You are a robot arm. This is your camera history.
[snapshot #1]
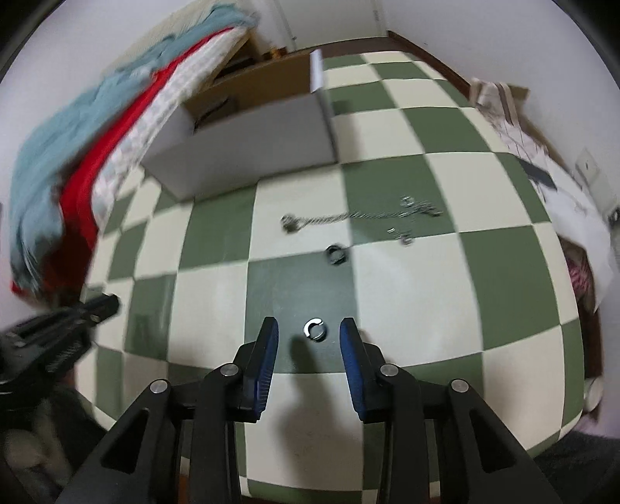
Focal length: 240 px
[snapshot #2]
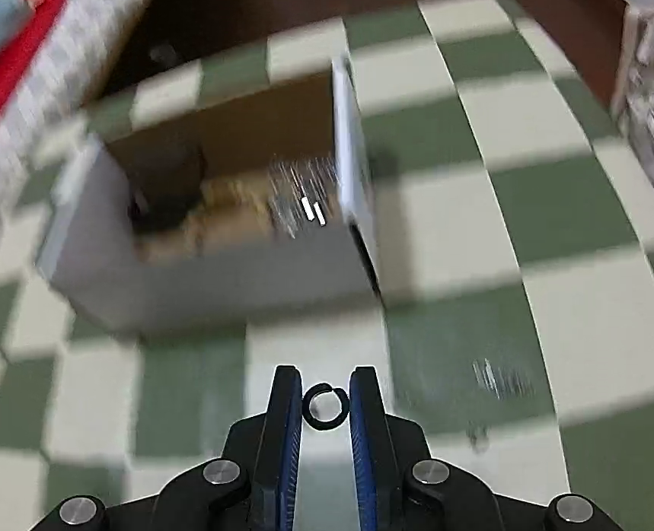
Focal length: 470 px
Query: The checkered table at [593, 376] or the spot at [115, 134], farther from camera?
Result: the spot at [115, 134]
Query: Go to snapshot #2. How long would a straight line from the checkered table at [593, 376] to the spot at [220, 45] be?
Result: 1518 mm
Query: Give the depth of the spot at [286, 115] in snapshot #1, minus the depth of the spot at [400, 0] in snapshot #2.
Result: -1135 mm
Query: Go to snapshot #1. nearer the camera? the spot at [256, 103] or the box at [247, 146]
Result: the box at [247, 146]
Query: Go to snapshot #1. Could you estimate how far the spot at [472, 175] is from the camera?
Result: 154 mm
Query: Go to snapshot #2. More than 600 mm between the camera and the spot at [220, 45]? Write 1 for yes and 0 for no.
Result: 1
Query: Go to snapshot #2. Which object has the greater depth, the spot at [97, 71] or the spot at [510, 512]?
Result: the spot at [97, 71]
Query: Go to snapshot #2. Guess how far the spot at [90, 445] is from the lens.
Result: 248 mm
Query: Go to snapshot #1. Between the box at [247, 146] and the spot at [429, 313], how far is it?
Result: 180 mm
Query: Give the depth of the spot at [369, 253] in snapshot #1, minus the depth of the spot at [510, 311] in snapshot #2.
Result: -73 mm
